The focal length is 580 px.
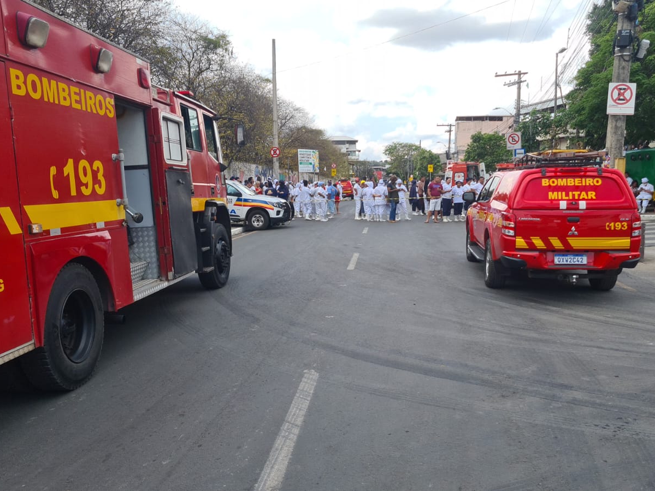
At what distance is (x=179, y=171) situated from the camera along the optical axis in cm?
741

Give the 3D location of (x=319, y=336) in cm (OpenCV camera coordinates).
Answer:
(-8, 99, 631)

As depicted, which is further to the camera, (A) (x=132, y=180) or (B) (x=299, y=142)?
(B) (x=299, y=142)

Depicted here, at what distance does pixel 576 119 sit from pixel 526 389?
24852mm

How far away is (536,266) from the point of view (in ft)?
25.4

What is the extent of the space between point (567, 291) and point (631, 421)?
4.86 meters

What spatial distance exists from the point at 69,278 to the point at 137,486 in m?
2.10

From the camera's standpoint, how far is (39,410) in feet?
14.6

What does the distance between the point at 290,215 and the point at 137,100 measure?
49.5ft

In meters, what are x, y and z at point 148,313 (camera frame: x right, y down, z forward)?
(-2.36, 0.89, 7.69)

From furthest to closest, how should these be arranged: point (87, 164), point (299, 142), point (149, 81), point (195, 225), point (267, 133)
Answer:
1. point (299, 142)
2. point (267, 133)
3. point (195, 225)
4. point (149, 81)
5. point (87, 164)

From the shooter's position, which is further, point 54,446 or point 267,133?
point 267,133

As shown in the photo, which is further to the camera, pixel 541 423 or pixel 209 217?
pixel 209 217

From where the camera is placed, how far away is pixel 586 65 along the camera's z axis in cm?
2701

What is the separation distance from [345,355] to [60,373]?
249 cm

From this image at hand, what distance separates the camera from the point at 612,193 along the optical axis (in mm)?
7731

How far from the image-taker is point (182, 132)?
7.80m

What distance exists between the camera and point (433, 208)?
22701 millimetres

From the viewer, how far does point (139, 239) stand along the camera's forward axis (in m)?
7.02

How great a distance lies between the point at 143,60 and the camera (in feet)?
22.1

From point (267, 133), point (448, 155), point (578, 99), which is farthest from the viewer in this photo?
point (448, 155)

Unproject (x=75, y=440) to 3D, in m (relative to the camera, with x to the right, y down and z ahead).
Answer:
(-1.69, 1.31, 3.92)

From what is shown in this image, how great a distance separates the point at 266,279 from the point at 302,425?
595cm
